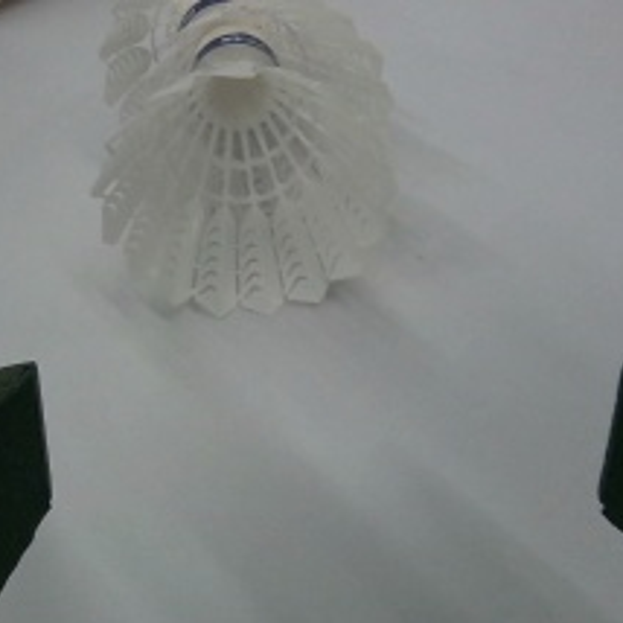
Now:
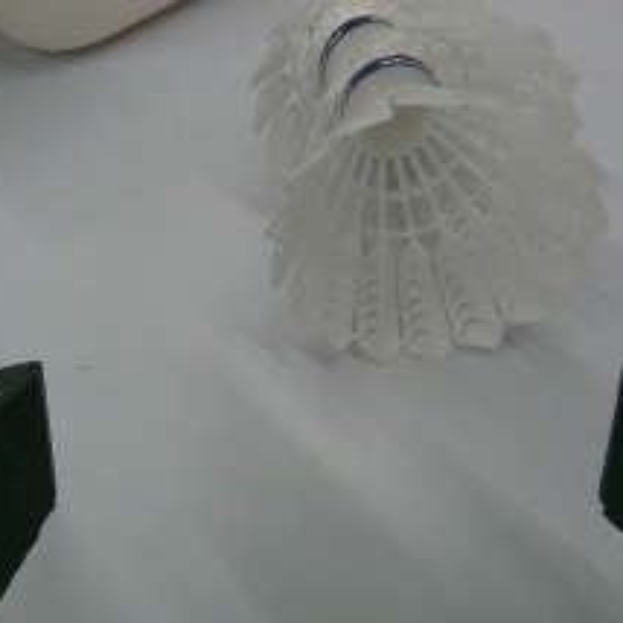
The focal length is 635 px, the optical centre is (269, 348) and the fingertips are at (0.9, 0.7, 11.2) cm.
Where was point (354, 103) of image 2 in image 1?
[197, 76]
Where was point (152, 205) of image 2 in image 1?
[15, 171]
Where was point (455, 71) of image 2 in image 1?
[292, 49]
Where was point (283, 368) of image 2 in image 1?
[129, 322]
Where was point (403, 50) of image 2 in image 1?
[244, 29]
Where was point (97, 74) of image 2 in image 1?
out of view
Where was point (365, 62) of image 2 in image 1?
[210, 38]
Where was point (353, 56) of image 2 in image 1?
[203, 33]
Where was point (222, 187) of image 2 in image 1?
[81, 156]
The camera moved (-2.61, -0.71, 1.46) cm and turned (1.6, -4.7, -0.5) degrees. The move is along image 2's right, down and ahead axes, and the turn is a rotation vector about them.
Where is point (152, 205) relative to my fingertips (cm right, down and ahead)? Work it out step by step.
In image 1: (15, 171)
Lens distortion: small
With the camera's turn undone = (15, 171) rotated by (-1.6, 4.7, 0.5) degrees = (77, 193)
Parallax in x = 77 - 152 = -75 px
Pixels from centre = 77 - 269 = -192 px
Depth = (focal length * move right - pixels from centre * move ahead) / parallax = (635 * (-2.61) - (-192) * 1.46) / (-75) = (-1657.35 - (-280.32)) / (-75) = -1377.03 / (-75) = 18.4 cm
Right of the camera = (x - centre x) * depth / focal length = (152 - 269) * 18.4 / 635 = -3.4 cm
Down from the camera = (y - centre y) * depth / focal length = (205 - 348) * 18.4 / 635 = -4.1 cm
From the fingertips = (right, down, depth) - fingertips = (-3.4, -4.1, 18.4) - (0.9, 0.7, 11.2) = (-4.3, -4.8, 7.2) cm
Between the fingers? no
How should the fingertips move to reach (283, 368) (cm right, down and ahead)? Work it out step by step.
In image 1: (129, 322)
Lens distortion: small
With the camera's turn undone = (129, 322) rotated by (-1.6, 4.7, 0.5) degrees = (183, 339)
Parallax in x = 183 - 283 = -100 px
Pixels from centre = 183 - 269 = -86 px
Depth = (focal length * move right - pixels from centre * move ahead) / parallax = (635 * (-2.61) - (-86) * 1.46) / (-100) = (-1657.35 - (-125.56)) / (-100) = -1531.79 / (-100) = 15.3 cm
Right of the camera = (x - centre x) * depth / focal length = (283 - 269) * 15.3 / 635 = 0.3 cm
Down from the camera = (y - centre y) * depth / focal length = (368 - 348) * 15.3 / 635 = 0.5 cm
From the fingertips = (right, down, depth) - fingertips = (0.3, 0.5, 15.3) - (0.9, 0.7, 11.2) = (-0.6, -0.2, 4.1) cm
Between the fingers? no
